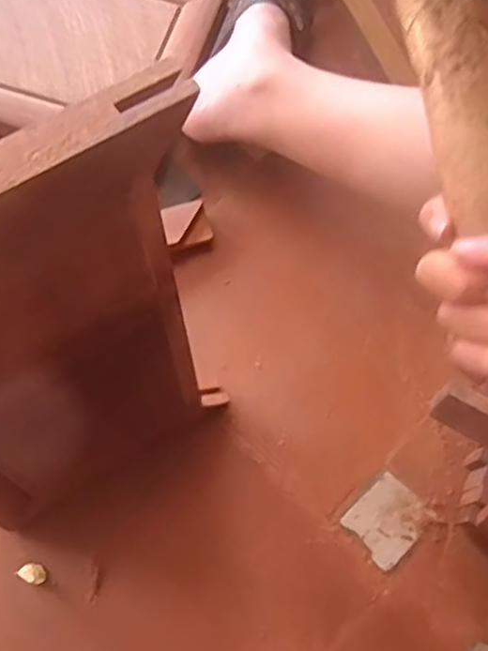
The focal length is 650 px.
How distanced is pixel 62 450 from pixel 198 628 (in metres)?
0.199

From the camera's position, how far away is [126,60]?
0.706 metres

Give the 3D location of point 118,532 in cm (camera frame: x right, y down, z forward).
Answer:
(-11.4, 18.9, 57.3)

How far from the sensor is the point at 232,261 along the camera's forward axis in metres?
0.675

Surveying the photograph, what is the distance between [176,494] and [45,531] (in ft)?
0.403

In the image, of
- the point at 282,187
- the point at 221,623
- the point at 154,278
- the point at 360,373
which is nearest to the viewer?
the point at 154,278

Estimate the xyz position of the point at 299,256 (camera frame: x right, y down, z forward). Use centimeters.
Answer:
(5.5, -6.8, 66.9)

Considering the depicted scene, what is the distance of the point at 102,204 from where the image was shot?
12.40 inches

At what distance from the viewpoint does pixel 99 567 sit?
1.843 feet

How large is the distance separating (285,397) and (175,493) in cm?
14.0

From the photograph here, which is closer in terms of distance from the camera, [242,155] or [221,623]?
[221,623]

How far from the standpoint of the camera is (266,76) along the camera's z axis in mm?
604

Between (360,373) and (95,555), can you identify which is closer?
(95,555)

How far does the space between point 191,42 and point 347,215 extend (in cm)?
25.6

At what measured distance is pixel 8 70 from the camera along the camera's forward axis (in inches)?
26.99

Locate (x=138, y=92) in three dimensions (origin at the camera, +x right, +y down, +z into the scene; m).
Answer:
(-0.048, -0.105, 0.301)

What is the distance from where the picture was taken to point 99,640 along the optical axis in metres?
0.542

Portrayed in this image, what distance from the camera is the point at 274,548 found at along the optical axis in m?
0.588

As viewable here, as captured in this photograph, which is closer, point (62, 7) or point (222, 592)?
point (222, 592)

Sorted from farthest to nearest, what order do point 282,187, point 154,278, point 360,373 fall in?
point 282,187, point 360,373, point 154,278

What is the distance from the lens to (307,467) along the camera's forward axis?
61.1cm

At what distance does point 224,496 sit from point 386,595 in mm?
170

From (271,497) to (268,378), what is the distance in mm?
113
